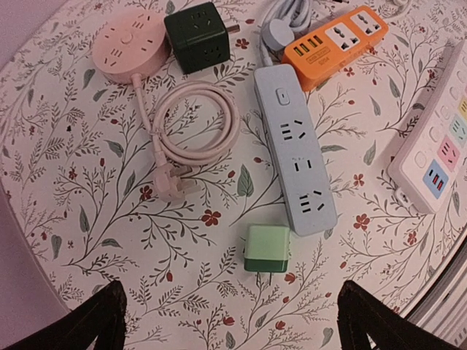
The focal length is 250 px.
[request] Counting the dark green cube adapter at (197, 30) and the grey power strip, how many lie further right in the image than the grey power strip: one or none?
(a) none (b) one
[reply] (a)
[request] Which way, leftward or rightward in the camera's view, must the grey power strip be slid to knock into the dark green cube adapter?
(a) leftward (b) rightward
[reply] (a)
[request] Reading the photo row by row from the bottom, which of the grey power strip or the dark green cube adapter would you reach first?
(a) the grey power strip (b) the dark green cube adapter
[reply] (a)
